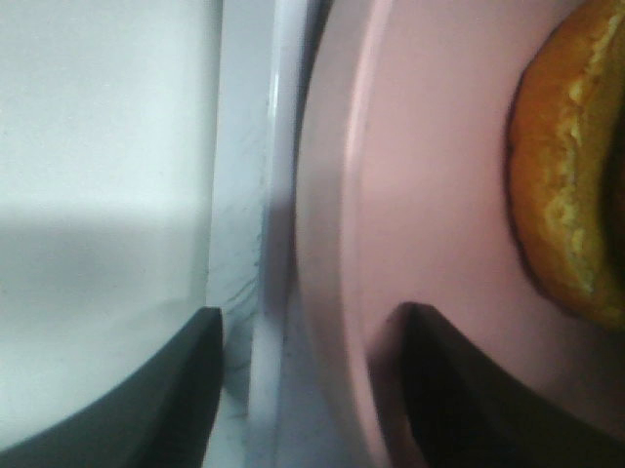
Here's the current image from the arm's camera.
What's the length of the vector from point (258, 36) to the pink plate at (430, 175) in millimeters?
52 mm
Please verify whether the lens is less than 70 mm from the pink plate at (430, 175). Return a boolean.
false
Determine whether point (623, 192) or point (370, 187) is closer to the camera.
point (370, 187)
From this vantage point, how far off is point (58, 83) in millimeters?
123 mm
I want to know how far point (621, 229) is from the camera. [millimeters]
137 mm
